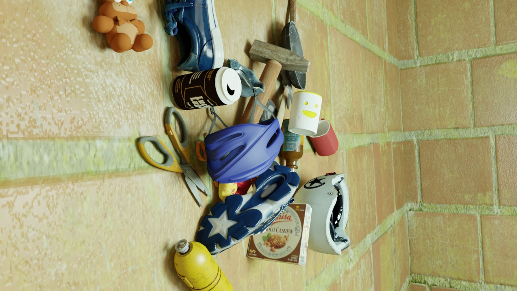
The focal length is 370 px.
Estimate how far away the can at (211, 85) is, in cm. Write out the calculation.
Opposite edges: (172, 93), (241, 83)
Real size parallel to the image plane: about 13.6 cm
Size in the image = sqrt((241 - 172)^2 + (93 - 83)^2) = 70 px
Depth = focal length * real size / size in the image = 370 * 13.6 / 70 = 71.9 cm
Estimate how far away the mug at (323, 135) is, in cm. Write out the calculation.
Opposite edges: (319, 120), (335, 152)
Real size parallel to the image plane: about 12.5 cm
Size in the image = sqrt((335 - 319)^2 + (152 - 120)^2) = 36 px
Depth = focal length * real size / size in the image = 370 * 12.5 / 36 = 128.5 cm
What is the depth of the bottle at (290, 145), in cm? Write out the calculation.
Opposite edges: (288, 119), (286, 165)
Real size parallel to the image plane: about 13.6 cm
Size in the image = sqrt((288 - 286)^2 + (165 - 119)^2) = 46 px
Depth = focal length * real size / size in the image = 370 * 13.6 / 46 = 109.4 cm
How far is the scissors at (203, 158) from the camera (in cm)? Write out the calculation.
Opposite edges: (203, 133), (215, 187)
Real size parallel to the image plane: about 12.4 cm
Size in the image = sqrt((215 - 203)^2 + (187 - 133)^2) = 55 px
Depth = focal length * real size / size in the image = 370 * 12.4 / 55 = 83.4 cm
